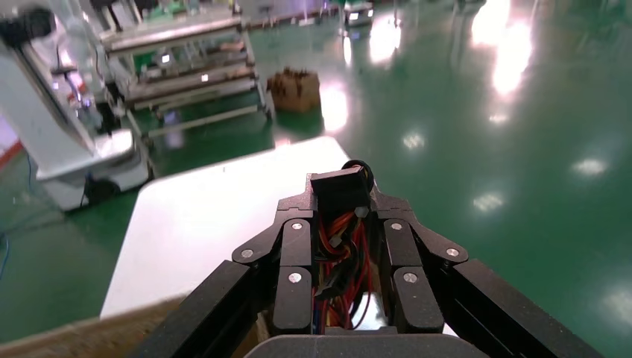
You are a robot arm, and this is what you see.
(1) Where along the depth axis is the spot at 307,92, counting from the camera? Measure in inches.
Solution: 111.6 inches
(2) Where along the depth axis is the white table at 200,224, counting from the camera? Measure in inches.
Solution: 29.4 inches
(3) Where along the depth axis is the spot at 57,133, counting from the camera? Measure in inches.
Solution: 75.4 inches
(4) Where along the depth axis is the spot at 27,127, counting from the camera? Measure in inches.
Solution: 72.5 inches
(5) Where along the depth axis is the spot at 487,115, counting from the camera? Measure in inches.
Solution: 94.4 inches
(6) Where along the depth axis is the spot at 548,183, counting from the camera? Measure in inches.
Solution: 67.9 inches
